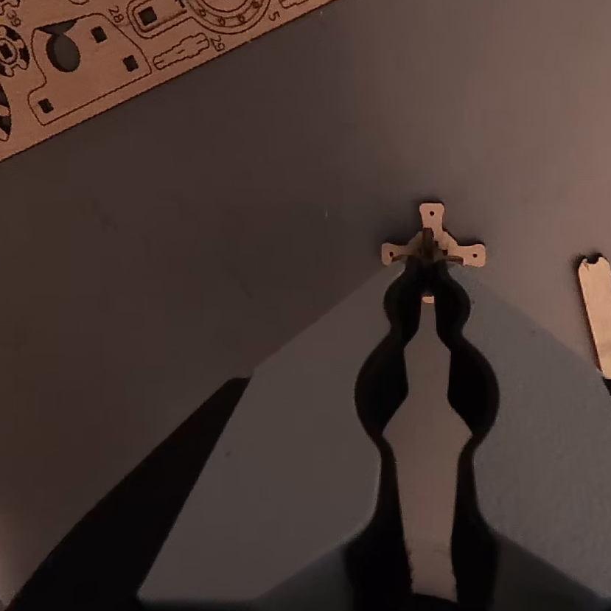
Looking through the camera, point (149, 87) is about 6.8 in away.
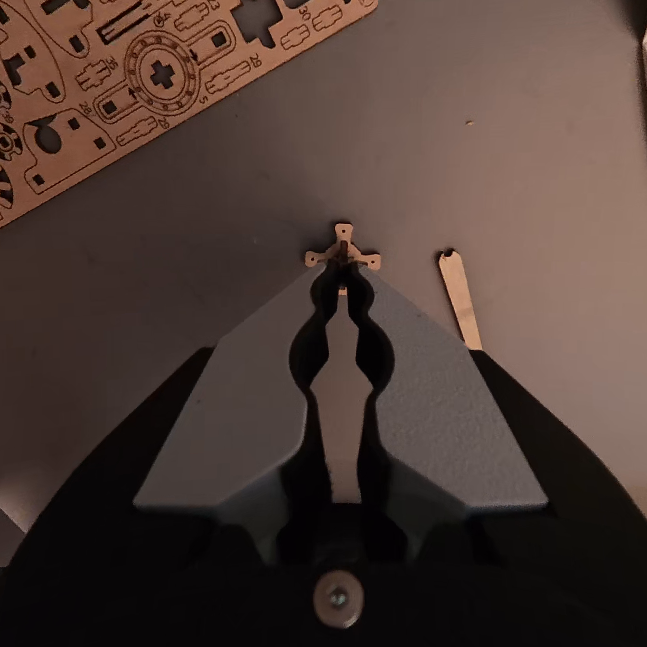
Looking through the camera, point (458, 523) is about 2.5 in away.
